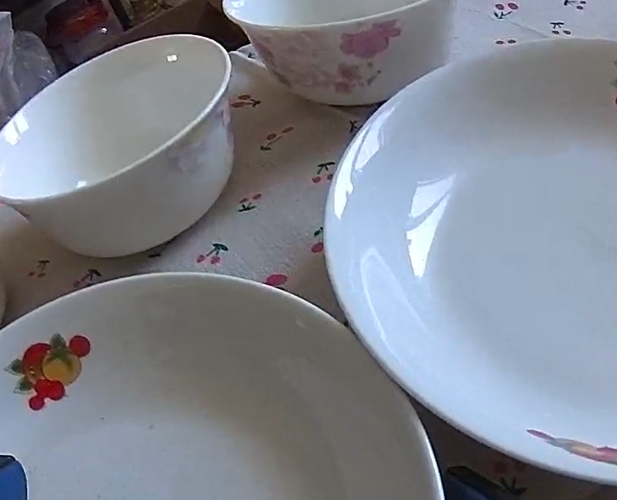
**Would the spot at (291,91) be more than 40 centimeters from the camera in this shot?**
No.

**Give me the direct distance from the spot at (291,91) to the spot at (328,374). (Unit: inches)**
Approx. 6 inches.

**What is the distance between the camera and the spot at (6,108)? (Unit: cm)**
Approx. 111 centimeters.

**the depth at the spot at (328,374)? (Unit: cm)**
Approx. 15 centimeters.

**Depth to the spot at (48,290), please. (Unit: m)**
Approx. 0.26 meters.

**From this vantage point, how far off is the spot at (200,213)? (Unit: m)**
Approx. 0.25 meters.

